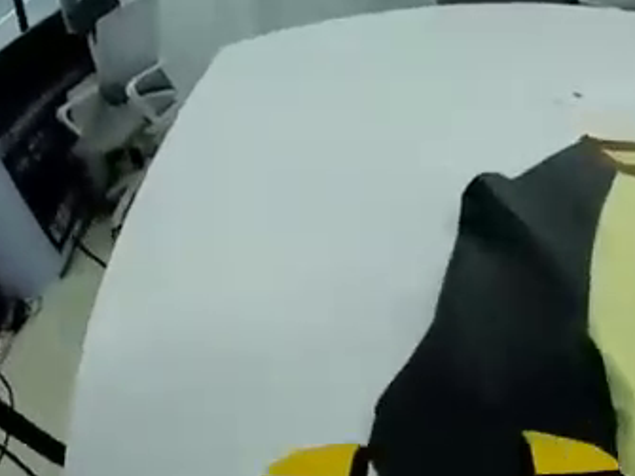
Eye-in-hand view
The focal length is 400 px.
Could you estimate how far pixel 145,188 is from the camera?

The depth of pixel 145,188 is 395 mm.

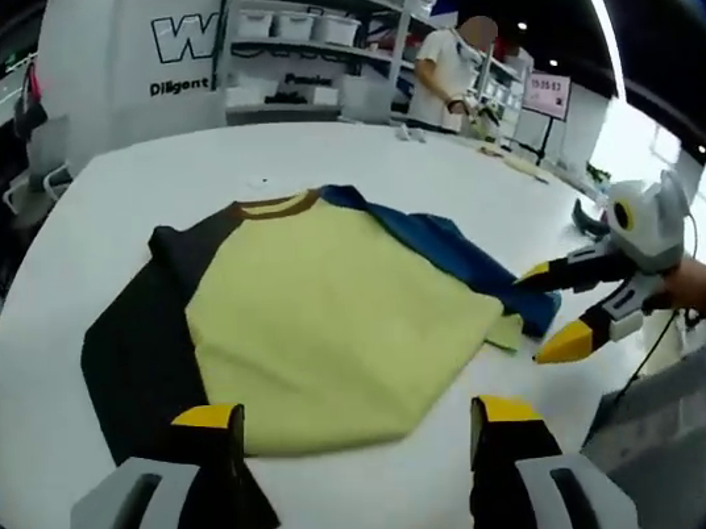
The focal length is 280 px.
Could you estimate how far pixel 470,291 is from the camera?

The depth of pixel 470,291 is 306 mm.

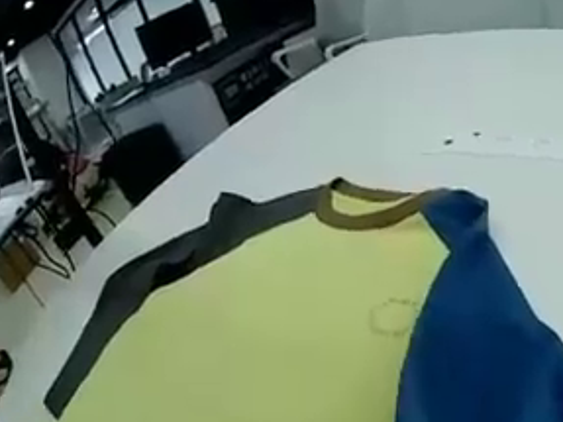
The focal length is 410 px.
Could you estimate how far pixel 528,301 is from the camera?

The depth of pixel 528,301 is 221 mm.

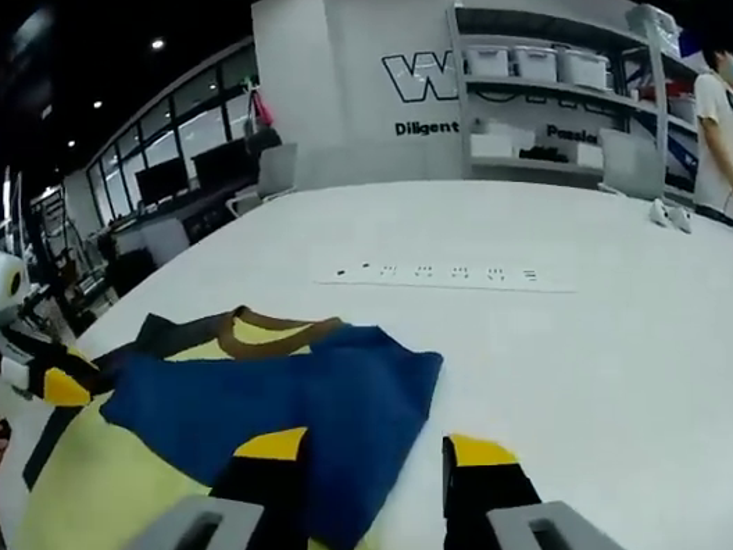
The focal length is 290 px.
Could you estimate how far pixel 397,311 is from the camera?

The depth of pixel 397,311 is 276 mm.

